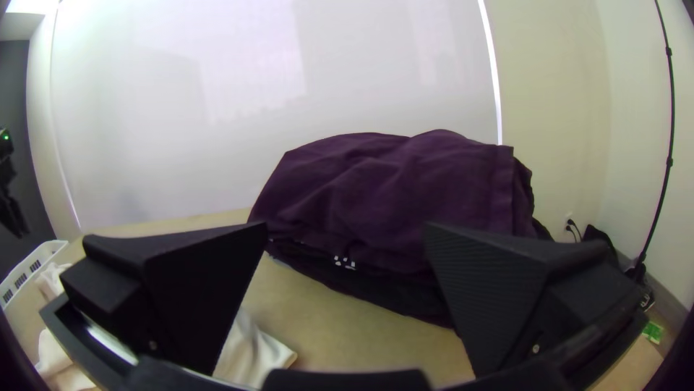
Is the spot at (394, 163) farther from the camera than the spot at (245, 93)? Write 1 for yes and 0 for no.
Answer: 0
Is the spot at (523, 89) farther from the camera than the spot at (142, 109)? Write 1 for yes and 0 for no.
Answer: 1
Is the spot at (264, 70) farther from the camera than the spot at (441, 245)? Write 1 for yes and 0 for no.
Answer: 1
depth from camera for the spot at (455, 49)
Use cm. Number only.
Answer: 62
